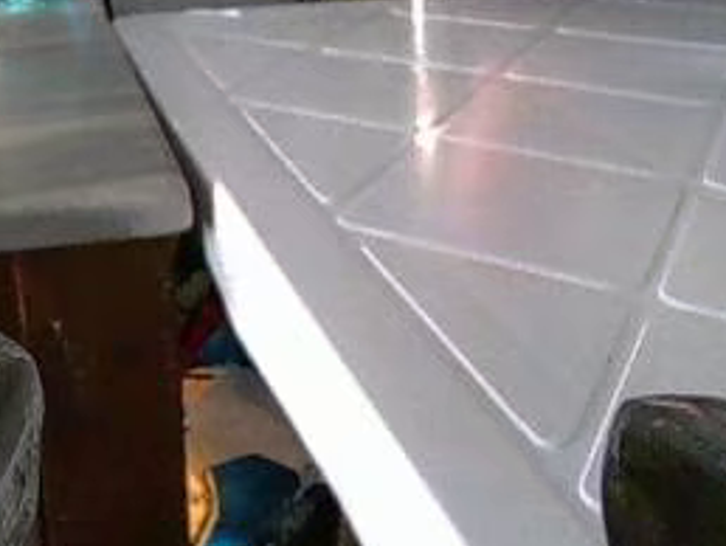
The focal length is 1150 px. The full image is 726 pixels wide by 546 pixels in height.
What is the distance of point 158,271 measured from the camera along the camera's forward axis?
44.0 cm

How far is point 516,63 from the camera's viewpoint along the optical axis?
61.1cm

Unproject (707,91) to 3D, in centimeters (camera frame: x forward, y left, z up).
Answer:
(56.1, -16.0, 8.5)

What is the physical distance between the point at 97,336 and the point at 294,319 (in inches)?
5.35

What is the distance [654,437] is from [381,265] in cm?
26.7

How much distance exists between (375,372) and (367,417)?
1.7 centimetres

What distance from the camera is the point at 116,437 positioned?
477 millimetres

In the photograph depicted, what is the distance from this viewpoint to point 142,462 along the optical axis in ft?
1.60

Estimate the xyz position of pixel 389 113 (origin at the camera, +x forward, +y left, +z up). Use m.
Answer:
(0.521, -0.011, 0.071)

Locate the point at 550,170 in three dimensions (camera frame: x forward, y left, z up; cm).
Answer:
(45.2, -7.1, 3.9)

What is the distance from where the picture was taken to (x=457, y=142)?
0.49 meters

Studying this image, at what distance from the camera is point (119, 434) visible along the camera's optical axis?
476 mm

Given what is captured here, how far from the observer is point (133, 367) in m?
0.46

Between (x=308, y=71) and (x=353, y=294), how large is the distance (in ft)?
0.90

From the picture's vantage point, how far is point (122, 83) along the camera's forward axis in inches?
22.23

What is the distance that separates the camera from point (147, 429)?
47.8 cm
